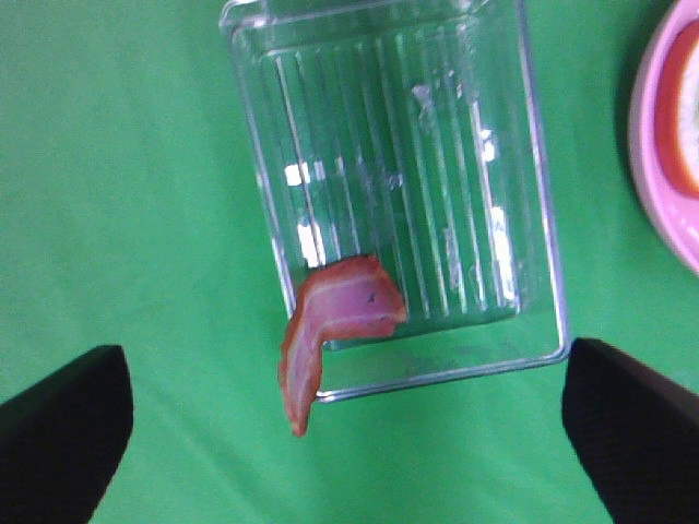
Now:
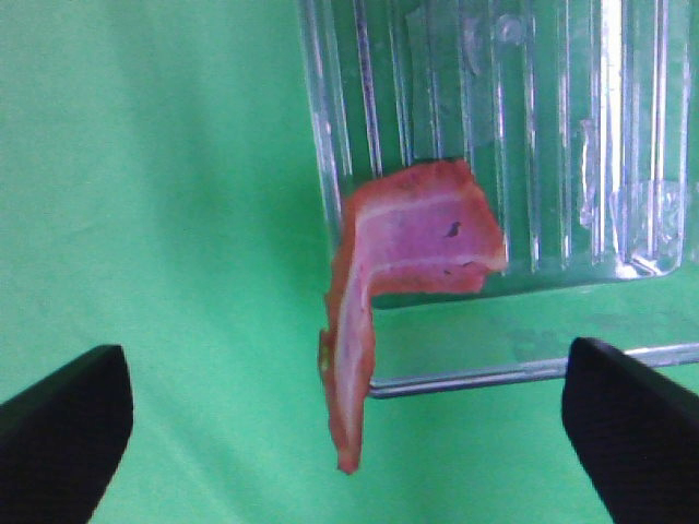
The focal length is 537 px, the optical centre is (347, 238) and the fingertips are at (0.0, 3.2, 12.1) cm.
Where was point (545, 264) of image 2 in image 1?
[434, 316]
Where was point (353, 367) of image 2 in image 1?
[302, 383]
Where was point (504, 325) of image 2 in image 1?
[406, 356]
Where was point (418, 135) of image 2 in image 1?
[344, 242]
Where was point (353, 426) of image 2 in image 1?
[302, 413]
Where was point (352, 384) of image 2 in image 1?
[301, 393]
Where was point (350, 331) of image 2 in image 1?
[301, 363]
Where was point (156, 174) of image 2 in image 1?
[180, 274]
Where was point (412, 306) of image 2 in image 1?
[352, 347]
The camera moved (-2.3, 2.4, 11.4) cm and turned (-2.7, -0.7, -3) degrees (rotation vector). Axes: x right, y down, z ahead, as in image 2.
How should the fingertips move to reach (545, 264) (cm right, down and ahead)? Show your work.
Same point in image 1: (434, 316)
Lens distortion: small
With the camera's turn undone = (434, 316) rotated by (2.7, 0.7, 3) degrees = (437, 295)
Shift in x = 437 - 545 = -108 px
Pixels from centre = 437 - 347 = 90 px
Depth = (focal length * move right - pixels from centre * move ahead) / shift = (537 * (-2.3) - 90 * 11.4) / (-108) = (-1235.1 - 1026) / (-108) = -2261.1 / (-108) = 20.9 cm
Right of the camera = (x - centre x) * depth / focal length = (545 - 347) * 20.9 / 537 = 7.7 cm
Down from the camera = (y - centre y) * depth / focal length = (264 - 238) * 20.9 / 537 = 1.0 cm
From the fingertips = (right, down, depth) - fingertips = (7.7, 1.0, 20.9) - (0.0, 3.2, 12.1) = (7.7, -2.2, 8.8) cm
Between the fingers? no
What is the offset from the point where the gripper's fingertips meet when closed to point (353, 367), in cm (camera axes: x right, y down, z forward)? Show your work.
Same point in image 1: (302, 383)
Lens distortion: small
With the camera's turn undone = (302, 383) rotated by (2.7, 0.7, 3) degrees = (302, 354)
Shift in x = 302 - 353 = -51 px
Pixels from centre = 302 - 347 = -45 px
Depth = (focal length * move right - pixels from centre * move ahead) / shift = (537 * (-2.3) - (-45) * 11.4) / (-51) = (-1235.1 - (-513)) / (-51) = -722.1 / (-51) = 14.2 cm
Right of the camera = (x - centre x) * depth / focal length = (353 - 347) * 14.2 / 537 = 0.2 cm
Down from the camera = (y - centre y) * depth / focal length = (367 - 238) * 14.2 / 537 = 3.4 cm
From the fingertips = (right, down, depth) - fingertips = (0.2, 3.4, 14.2) - (0.0, 3.2, 12.1) = (0.2, 0.2, 2.1) cm
Between the fingers? no
